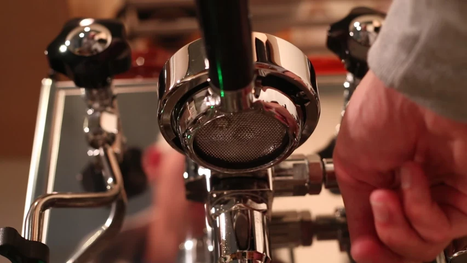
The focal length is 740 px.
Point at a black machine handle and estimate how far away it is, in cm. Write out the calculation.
Pixel: (90, 51)
Edge pixels: (47, 55), (130, 49)
Apparent size = √((130 − 47)² + (55 − 49)²) = 83 px
Physical size ≈ 5.4 cm
Distance = focal length × physical size ÷ apparent size = 740 × 5.4 ÷ 83 = 48.1 cm
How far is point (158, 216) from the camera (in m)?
0.501
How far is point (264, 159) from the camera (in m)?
0.421
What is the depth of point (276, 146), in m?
0.418
